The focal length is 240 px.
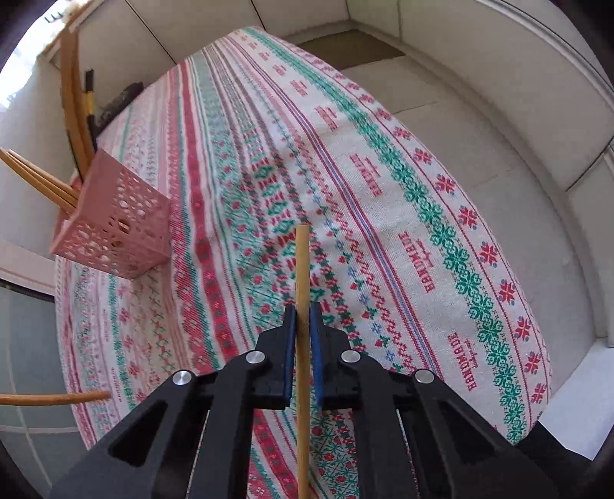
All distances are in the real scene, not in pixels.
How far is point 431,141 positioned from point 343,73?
0.423 metres

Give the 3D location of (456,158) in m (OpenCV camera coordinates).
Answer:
(0.378, -0.234, 0.457)

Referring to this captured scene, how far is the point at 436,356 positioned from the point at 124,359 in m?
0.272

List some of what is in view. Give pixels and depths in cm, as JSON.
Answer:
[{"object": "pink holder", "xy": [115, 227], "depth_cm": 12.9}]

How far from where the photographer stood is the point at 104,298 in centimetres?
20.5

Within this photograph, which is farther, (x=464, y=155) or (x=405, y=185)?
(x=464, y=155)

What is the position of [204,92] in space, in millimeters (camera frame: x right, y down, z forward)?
(-144, -238, 267)

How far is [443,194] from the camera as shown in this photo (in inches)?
5.37

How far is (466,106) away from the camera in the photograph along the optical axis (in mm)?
487

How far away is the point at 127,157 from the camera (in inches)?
10.91

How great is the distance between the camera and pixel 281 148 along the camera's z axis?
7.15 inches

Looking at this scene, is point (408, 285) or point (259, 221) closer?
point (408, 285)

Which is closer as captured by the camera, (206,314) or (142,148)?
(206,314)

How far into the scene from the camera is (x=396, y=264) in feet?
0.441

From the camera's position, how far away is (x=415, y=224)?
13.7cm

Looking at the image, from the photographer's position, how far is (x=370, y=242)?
143 mm

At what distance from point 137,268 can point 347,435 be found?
216mm

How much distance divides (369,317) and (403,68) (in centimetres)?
89.1
